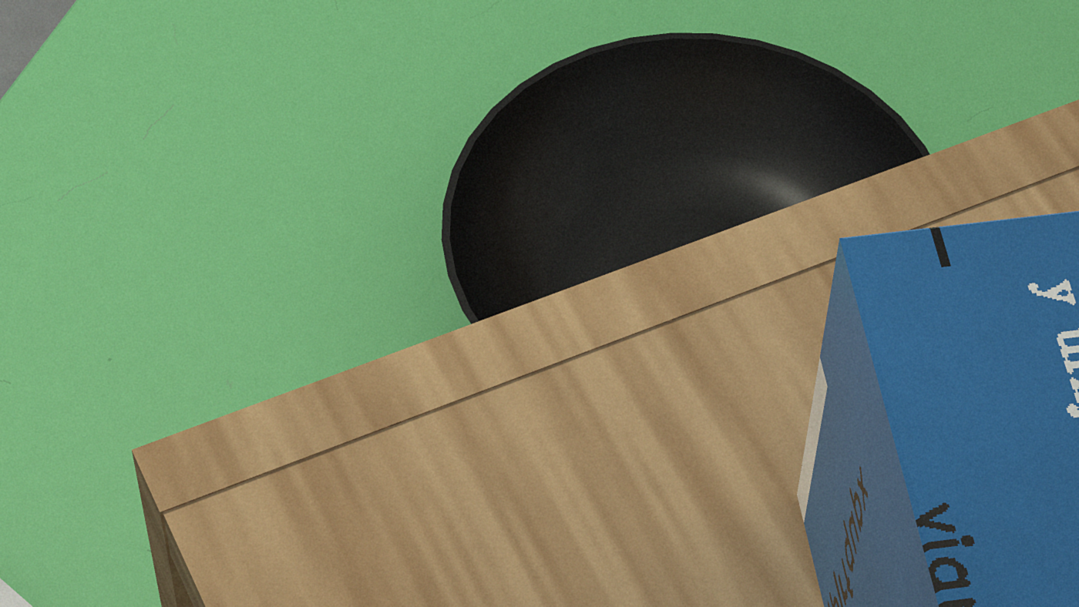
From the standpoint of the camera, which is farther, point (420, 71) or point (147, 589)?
point (420, 71)

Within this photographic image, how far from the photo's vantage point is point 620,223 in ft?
3.465

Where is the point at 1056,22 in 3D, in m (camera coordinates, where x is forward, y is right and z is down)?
(1.124, 0.207, -0.113)

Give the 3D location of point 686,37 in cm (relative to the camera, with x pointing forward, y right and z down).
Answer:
(106.1, 5.6, -10.1)

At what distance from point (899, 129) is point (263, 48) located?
0.839 feet

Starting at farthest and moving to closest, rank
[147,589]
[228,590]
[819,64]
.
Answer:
[819,64], [147,589], [228,590]

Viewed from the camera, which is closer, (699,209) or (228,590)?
(228,590)

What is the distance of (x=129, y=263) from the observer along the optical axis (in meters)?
1.047

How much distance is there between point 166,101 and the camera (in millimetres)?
1094

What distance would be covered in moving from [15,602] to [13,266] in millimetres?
154

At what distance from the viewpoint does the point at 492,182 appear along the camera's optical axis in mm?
1039

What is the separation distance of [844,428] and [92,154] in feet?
2.180

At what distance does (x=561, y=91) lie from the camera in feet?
3.465

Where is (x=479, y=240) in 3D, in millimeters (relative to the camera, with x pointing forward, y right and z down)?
(1025, -22, -23)

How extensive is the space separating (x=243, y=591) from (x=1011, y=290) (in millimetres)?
147

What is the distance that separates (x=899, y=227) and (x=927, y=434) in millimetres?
126

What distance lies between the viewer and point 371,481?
0.506 metres

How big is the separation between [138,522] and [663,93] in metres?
0.260

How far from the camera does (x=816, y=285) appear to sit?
533mm

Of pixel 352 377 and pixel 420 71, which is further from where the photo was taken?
pixel 420 71

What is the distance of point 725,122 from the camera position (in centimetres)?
107.0

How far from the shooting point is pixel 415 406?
51.5 centimetres

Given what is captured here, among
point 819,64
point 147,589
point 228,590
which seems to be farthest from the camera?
point 819,64
